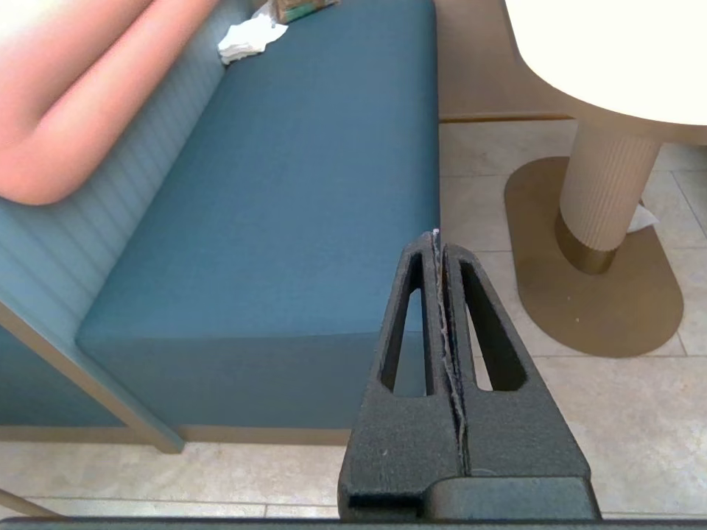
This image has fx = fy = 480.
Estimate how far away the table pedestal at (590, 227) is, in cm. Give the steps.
Real size ≈ 48.4 cm
Edge pixels: (577, 135), (609, 356)
Size in pixels = √((609 - 577)² + (356 - 135)²) = 223 px
Distance from the camera = focal length × real size / size in pixels = 480 × 48.4 / 223 = 104.2 cm
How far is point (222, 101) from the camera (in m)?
1.019
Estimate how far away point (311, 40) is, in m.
1.164
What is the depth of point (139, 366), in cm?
70.1
